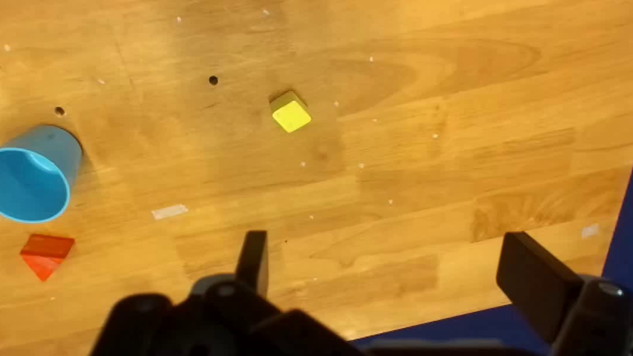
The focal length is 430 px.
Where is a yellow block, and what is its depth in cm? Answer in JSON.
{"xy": [291, 115], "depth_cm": 44.7}
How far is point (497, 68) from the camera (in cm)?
46.8
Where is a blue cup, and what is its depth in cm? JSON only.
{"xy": [26, 171], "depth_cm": 44.6}
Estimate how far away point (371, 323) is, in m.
0.651
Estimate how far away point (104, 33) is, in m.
0.399
